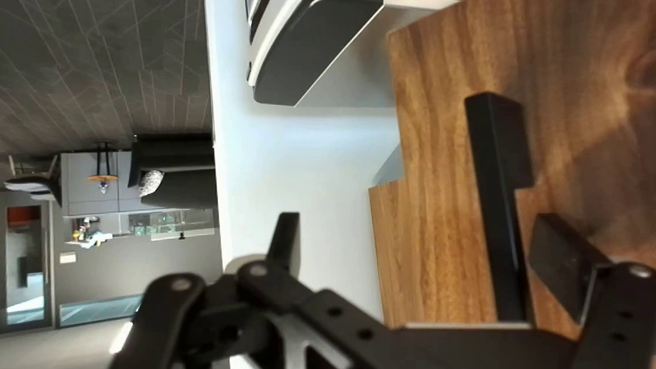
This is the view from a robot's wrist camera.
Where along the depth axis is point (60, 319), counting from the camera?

531.4 centimetres

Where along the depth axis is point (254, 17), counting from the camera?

62.8 centimetres

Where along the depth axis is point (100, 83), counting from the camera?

324.2 centimetres

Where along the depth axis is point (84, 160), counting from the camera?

455.8 centimetres

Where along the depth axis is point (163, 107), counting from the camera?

384.1 centimetres

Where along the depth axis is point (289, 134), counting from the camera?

89.6 centimetres

